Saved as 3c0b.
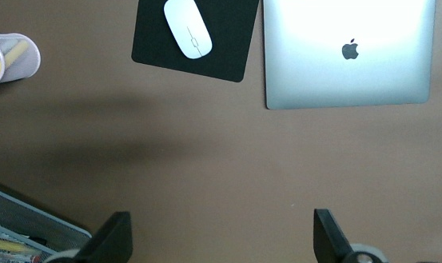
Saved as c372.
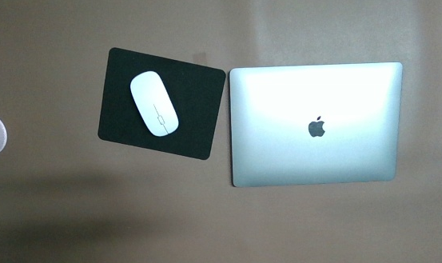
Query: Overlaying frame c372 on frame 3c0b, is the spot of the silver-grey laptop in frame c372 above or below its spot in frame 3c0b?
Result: below
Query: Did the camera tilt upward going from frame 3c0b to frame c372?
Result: yes
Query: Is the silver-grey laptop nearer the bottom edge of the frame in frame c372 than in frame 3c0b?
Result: yes
